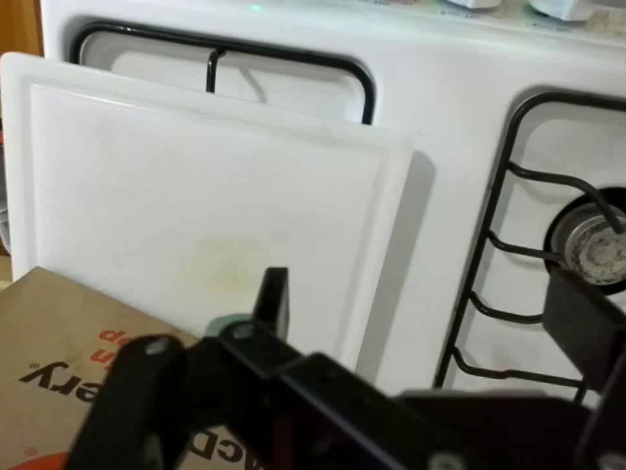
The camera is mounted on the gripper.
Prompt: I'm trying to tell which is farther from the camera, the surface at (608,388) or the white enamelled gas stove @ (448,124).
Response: white enamelled gas stove @ (448,124)

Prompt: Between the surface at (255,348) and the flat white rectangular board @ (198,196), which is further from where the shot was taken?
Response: flat white rectangular board @ (198,196)

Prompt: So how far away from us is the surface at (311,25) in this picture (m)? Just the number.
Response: 0.358

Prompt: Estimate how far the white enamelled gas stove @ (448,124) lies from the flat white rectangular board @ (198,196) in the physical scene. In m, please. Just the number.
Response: 0.205

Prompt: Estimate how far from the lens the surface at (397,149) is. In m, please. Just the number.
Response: 0.345

